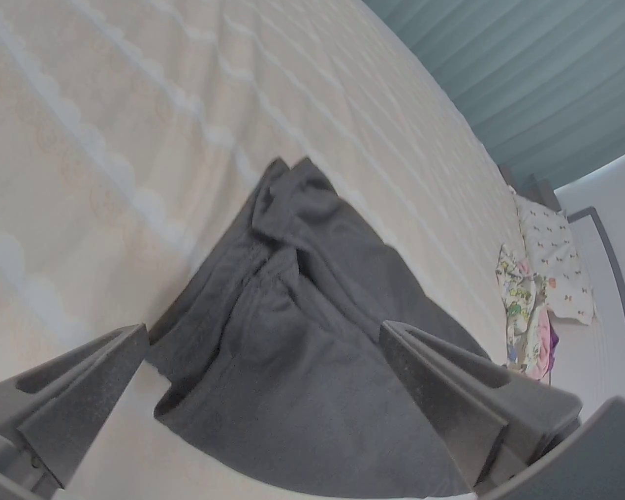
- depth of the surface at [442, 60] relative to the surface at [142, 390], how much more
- 1019 millimeters
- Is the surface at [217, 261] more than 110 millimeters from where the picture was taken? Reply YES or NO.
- YES
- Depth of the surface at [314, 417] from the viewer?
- 154 millimeters
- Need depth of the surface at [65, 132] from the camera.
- 95 millimeters
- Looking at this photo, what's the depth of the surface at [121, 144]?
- 119 millimeters
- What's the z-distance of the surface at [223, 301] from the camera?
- 136 millimeters
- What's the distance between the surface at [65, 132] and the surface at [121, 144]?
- 37 millimeters
